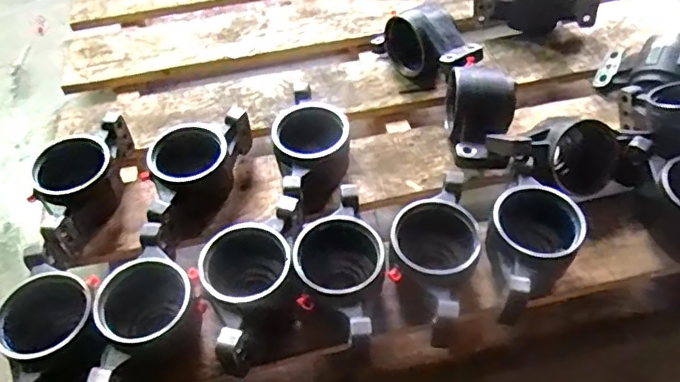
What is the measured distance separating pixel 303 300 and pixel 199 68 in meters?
0.63

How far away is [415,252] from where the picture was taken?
0.78 meters

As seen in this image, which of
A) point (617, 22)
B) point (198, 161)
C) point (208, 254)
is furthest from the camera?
point (617, 22)

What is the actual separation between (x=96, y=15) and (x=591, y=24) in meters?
1.05

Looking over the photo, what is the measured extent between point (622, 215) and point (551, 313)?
18.7 cm

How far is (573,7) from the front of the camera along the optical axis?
1.13 metres

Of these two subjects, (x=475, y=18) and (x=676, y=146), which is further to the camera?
(x=475, y=18)

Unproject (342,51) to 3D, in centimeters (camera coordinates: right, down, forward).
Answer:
(0.5, -28.6, 117.8)

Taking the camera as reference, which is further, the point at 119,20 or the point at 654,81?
the point at 119,20

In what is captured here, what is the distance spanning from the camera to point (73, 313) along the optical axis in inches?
28.73

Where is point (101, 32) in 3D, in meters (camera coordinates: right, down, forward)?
(-0.518, -0.344, 1.247)

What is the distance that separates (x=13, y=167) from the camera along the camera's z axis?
1.16 m

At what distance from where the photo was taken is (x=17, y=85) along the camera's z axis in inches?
52.01

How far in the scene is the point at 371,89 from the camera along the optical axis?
1071 mm

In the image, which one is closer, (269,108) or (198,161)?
(198,161)

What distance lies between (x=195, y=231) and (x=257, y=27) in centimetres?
53.8

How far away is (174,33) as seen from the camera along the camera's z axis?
1.23 metres

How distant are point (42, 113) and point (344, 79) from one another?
663 mm

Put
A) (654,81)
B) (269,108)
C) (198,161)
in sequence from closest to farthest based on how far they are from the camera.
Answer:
(198,161)
(654,81)
(269,108)

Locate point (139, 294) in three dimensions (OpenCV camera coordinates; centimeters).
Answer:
(-25.6, 13.2, 73.3)

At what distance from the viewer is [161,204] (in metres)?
0.78

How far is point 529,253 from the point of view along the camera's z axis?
72.8cm

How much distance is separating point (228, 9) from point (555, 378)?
3.224 ft
